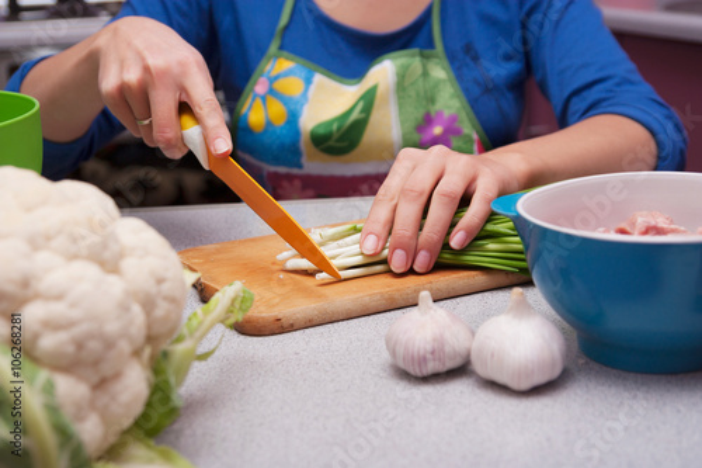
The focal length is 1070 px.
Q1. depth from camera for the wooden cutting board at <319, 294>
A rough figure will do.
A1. 76 cm

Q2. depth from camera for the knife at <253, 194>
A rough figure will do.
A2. 79 cm

